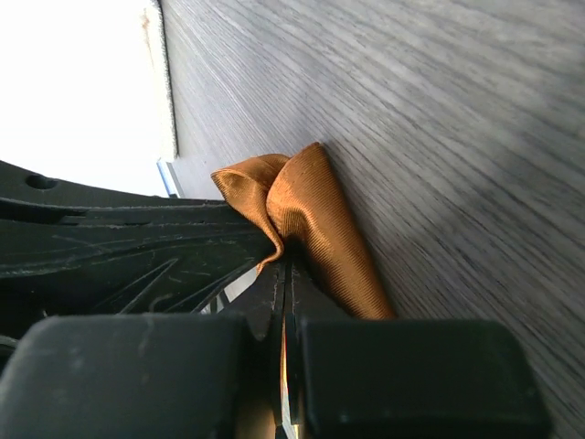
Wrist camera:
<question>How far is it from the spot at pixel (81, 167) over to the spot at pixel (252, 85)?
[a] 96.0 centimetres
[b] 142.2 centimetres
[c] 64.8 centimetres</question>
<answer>[c]</answer>
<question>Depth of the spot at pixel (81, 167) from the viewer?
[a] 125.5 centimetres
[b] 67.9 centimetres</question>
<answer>[b]</answer>
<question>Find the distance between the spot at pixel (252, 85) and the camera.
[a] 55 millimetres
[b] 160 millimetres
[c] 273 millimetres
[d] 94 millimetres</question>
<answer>[b]</answer>
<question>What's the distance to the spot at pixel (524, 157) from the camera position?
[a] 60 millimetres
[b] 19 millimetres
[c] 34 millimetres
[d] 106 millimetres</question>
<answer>[a]</answer>
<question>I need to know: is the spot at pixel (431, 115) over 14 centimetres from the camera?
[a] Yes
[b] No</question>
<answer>[b]</answer>
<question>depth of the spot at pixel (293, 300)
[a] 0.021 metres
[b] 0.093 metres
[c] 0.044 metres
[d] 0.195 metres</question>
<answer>[b]</answer>
